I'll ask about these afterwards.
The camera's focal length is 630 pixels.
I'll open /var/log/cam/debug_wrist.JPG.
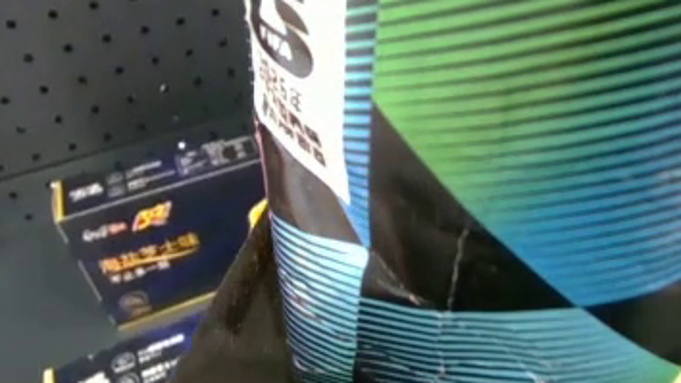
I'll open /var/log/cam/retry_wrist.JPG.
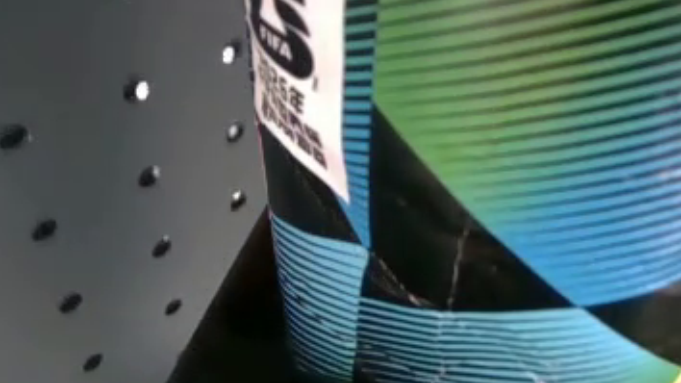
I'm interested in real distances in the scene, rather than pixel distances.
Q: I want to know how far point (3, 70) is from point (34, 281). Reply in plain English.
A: That's roughly 5.3 centimeters.
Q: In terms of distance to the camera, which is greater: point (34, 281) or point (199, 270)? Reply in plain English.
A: Point (199, 270).
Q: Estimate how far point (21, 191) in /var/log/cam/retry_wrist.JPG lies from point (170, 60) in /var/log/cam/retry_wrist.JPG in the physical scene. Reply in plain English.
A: Roughly 4.1 centimeters.
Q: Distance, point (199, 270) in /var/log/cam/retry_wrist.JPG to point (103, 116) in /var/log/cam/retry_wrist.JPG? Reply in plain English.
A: About 6.6 centimeters.
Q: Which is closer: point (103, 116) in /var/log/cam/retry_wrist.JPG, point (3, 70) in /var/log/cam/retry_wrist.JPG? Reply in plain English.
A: Point (3, 70) in /var/log/cam/retry_wrist.JPG, it seems.
